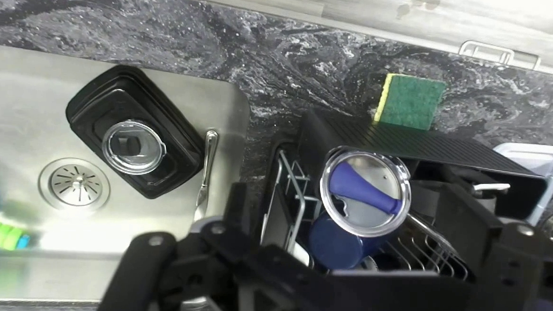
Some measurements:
How much further from the camera does the knife @ x=207, y=166 appear to be than point x=141, y=29 in m? 0.245
How much further from the camera does point x=124, y=172 appear to be than point x=267, y=259 in m? 0.456
How much further from the camera does point x=7, y=186 appear to be than point x=390, y=101 in m? 0.134
